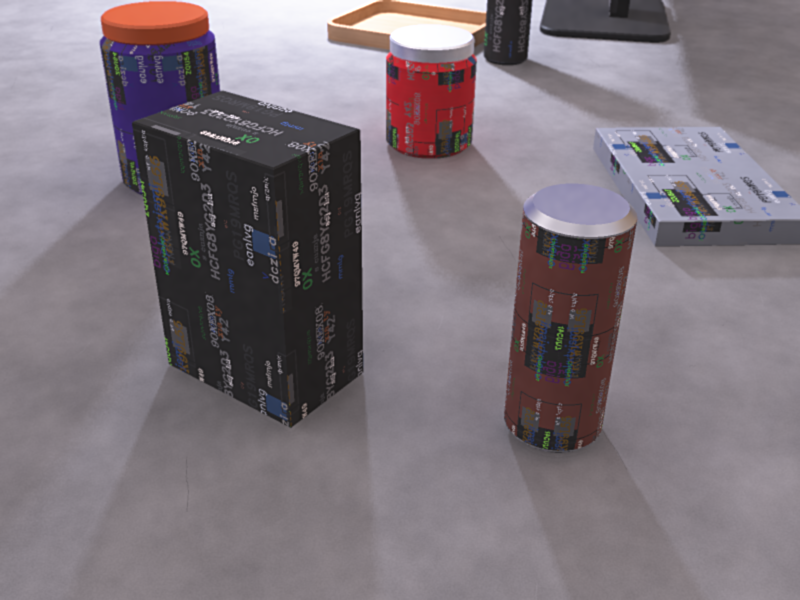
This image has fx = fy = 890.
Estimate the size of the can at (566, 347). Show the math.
Real size: about 13.9 cm
Opposite edges: (556, 452), (583, 184)
Apparent size = sqrt((583 - 556)^2 + (452 - 184)^2) = 269 px
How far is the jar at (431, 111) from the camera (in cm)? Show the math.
Real size: about 11.9 cm
Opposite edges: (431, 25), (431, 158)
Apparent size = 158 - 25 = 133 px
Distance from the camera = focal length * real size / apparent size = 890 * 11.9 / 133 = 79.6 cm
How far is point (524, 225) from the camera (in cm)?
41.7
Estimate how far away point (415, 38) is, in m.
0.77
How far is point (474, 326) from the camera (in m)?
0.57
